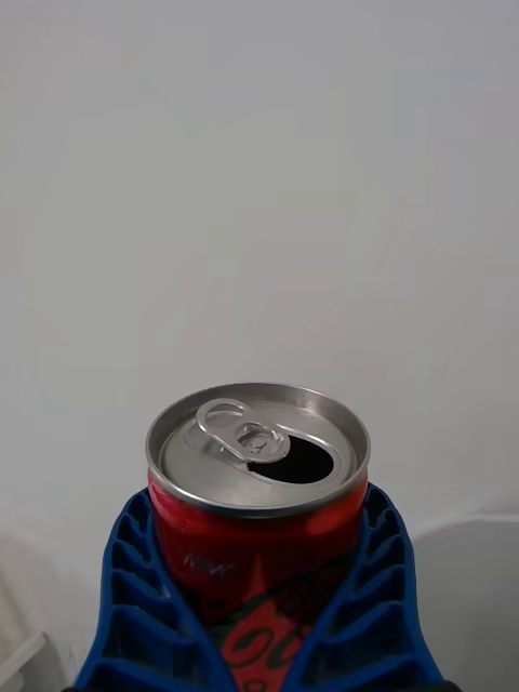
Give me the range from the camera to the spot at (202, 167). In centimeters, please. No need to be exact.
38 centimeters
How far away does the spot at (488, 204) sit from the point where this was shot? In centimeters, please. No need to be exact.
27 centimeters
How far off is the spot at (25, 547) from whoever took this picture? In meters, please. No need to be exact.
0.55 meters
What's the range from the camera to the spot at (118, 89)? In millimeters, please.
405 millimeters
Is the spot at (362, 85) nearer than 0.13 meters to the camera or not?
No
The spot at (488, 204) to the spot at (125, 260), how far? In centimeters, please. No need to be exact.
32 centimeters
